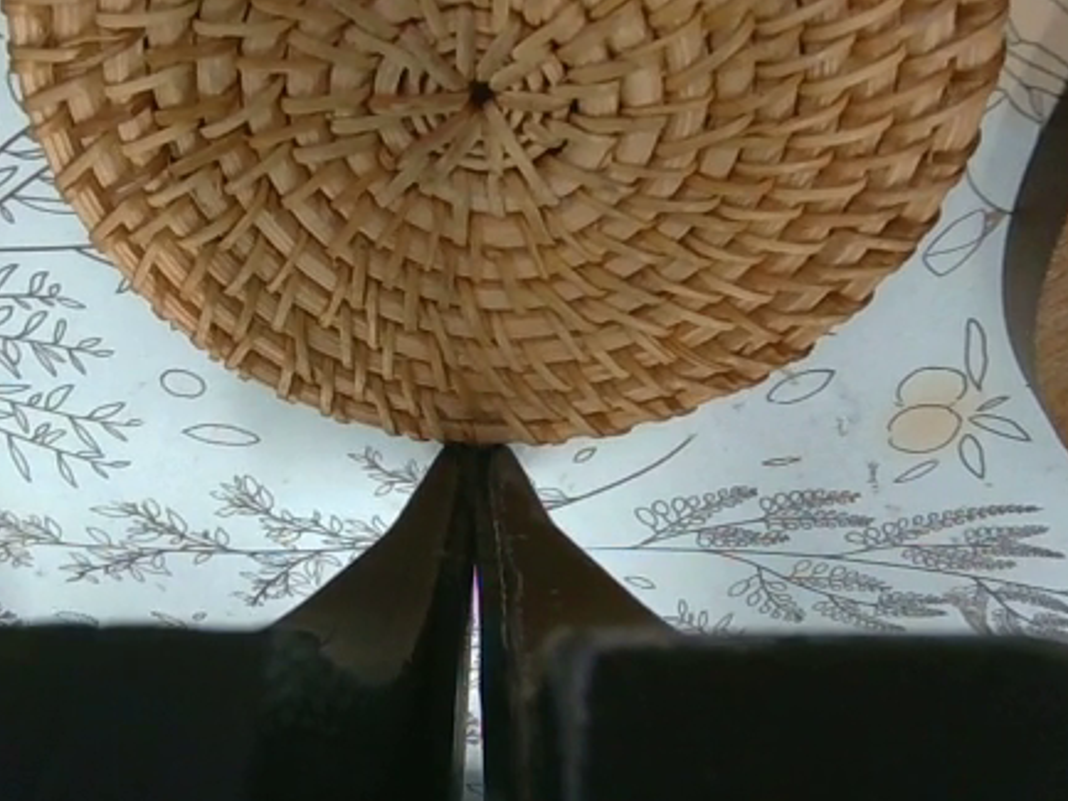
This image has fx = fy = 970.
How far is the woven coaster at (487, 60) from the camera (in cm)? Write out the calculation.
True size ~ 10.5 cm
Edges: (18, 91), (990, 91)
Apparent size = 990 - 18 = 972 px
Distance = focal length * true size / apparent size = 970 * 10.5 / 972 = 10.5 cm
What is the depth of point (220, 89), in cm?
10.8
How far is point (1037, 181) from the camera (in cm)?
11.2
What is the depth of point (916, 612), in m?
0.171
